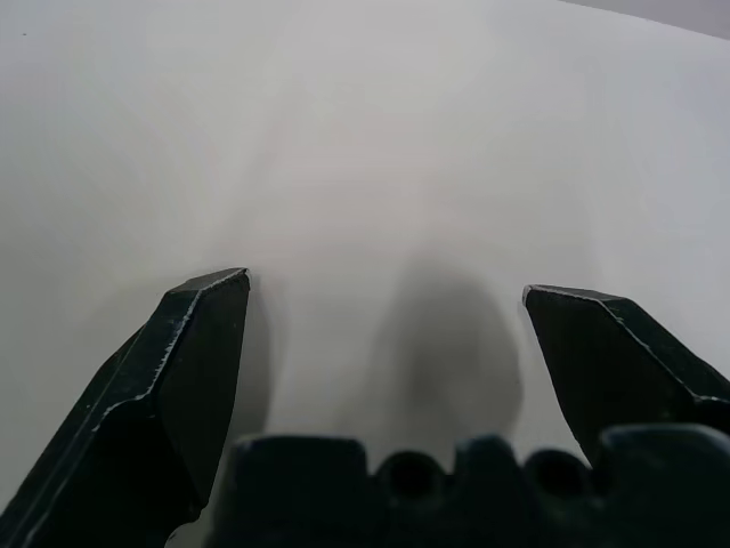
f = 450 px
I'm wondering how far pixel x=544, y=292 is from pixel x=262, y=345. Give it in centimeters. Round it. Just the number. 6
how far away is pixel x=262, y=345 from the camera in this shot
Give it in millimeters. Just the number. 98
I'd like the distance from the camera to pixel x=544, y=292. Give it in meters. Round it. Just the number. 0.09
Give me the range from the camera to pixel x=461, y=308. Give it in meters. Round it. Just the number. 0.11
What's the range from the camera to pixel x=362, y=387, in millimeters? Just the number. 98
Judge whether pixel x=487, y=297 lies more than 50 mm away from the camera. Yes
